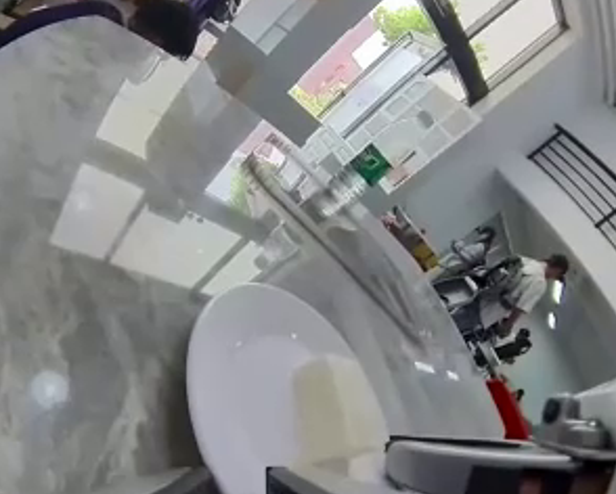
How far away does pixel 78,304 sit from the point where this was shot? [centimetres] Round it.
10 cm

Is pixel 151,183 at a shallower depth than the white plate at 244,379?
nope

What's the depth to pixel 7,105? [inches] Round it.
5 in

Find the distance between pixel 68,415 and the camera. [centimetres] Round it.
7 cm

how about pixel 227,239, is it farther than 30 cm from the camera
nope

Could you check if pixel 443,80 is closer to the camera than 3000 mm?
nope

